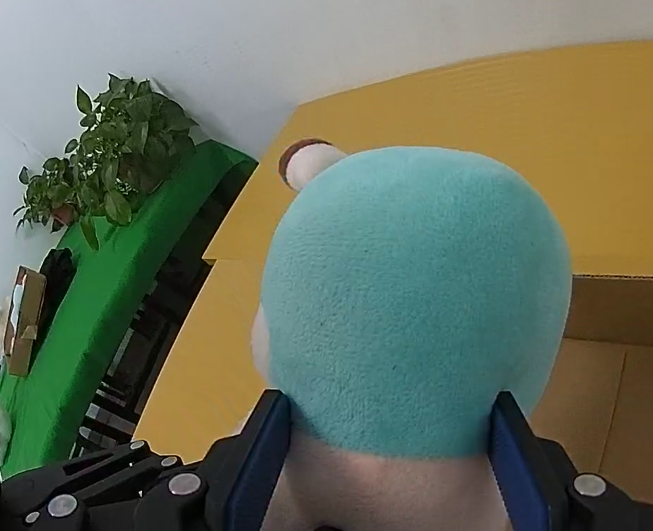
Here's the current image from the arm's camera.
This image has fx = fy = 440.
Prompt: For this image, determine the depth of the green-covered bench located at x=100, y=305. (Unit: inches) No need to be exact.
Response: 37 in

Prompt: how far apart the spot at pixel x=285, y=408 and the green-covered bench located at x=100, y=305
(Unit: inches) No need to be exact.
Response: 39 in

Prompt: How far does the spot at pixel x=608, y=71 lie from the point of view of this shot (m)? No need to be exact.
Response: 0.43 m

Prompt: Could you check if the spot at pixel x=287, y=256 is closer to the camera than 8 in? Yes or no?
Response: yes

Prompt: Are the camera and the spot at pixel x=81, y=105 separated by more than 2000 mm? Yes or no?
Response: no

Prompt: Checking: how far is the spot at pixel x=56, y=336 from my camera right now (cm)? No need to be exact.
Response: 106 cm

